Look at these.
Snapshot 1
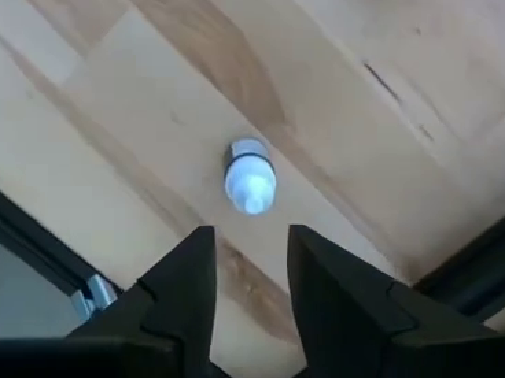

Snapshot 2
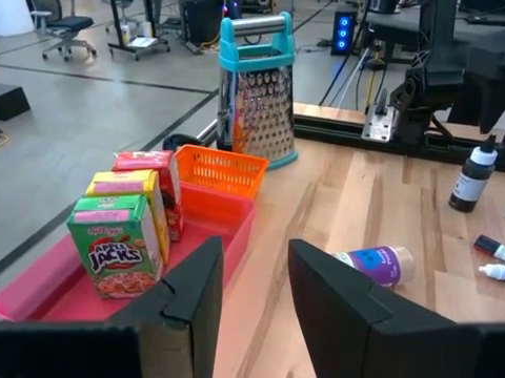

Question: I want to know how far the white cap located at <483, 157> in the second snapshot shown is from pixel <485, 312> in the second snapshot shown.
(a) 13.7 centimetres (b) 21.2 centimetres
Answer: (b)

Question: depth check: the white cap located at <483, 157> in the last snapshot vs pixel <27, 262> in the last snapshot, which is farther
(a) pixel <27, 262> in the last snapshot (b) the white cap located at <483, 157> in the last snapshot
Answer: (a)

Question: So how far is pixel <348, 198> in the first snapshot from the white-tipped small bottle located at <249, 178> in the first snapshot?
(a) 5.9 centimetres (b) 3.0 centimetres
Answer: (a)

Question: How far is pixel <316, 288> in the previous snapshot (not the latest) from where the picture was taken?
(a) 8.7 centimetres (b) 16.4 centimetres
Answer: (a)

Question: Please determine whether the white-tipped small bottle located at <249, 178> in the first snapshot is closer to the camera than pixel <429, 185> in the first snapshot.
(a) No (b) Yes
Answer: (b)

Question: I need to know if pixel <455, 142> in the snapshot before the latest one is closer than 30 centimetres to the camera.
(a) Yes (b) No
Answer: (a)

